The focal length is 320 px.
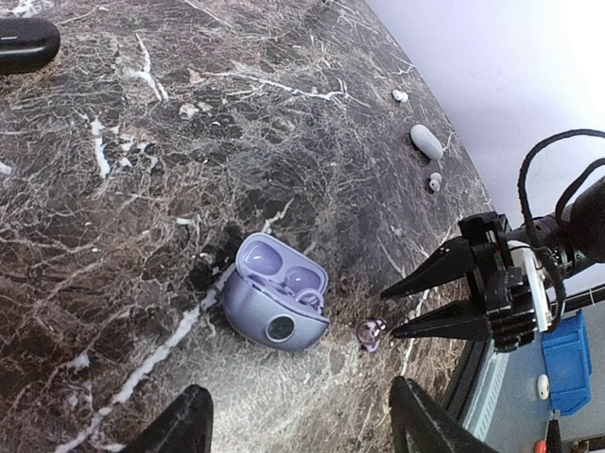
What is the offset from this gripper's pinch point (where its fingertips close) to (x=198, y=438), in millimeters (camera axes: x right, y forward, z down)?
(-27, -24, 0)

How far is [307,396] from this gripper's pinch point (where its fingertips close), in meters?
0.107

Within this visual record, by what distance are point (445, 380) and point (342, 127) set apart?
11.19 inches

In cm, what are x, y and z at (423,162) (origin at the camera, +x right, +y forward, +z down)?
(18.0, 42.7, -9.2)

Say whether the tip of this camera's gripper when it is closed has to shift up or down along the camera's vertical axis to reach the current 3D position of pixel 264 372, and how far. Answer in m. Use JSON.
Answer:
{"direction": "down", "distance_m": 0.029}

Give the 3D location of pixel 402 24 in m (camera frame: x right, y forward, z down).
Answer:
(0.269, 0.674, -0.512)

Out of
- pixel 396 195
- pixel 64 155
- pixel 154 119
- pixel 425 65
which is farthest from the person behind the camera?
pixel 425 65

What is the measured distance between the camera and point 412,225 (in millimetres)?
342

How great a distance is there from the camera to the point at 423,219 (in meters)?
0.362

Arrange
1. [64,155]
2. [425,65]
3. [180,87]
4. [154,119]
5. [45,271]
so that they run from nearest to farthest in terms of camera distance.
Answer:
[45,271], [64,155], [154,119], [180,87], [425,65]

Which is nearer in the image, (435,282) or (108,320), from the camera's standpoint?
(108,320)

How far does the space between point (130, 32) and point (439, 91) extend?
70.5 centimetres

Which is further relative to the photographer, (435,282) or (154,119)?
(435,282)

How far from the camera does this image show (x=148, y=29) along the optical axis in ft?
0.673

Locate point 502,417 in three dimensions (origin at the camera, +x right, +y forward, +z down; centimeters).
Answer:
(30.1, 34.7, 27.6)

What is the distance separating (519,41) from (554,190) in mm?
348

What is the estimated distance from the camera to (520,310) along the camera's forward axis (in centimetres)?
12.6

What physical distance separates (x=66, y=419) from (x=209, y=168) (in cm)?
16.5

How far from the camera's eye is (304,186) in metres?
0.251

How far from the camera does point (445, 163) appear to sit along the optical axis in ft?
1.619

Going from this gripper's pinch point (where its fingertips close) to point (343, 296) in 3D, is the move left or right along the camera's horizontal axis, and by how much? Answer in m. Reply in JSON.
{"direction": "right", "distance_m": 0.034}

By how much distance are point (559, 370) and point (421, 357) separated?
64.3cm

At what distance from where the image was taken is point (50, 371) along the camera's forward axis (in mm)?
106

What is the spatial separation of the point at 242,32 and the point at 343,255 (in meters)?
0.234

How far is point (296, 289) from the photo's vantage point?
0.191 meters

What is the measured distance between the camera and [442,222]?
0.400m

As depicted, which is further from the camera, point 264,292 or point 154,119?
point 154,119
